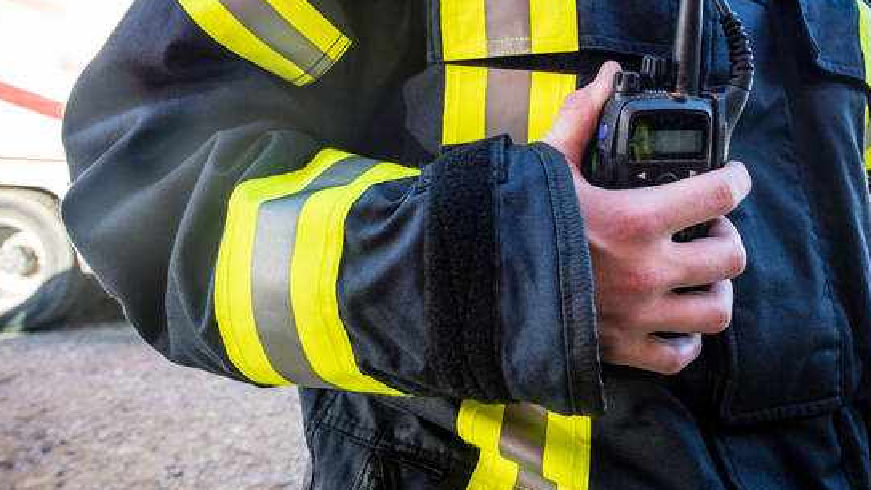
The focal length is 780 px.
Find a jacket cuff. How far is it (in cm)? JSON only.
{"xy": [573, 285], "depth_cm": 34.5}
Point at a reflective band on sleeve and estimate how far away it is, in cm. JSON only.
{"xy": [292, 274], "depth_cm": 38.1}
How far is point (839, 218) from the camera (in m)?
0.516
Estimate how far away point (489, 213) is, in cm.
35.7
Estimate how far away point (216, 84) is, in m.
0.433
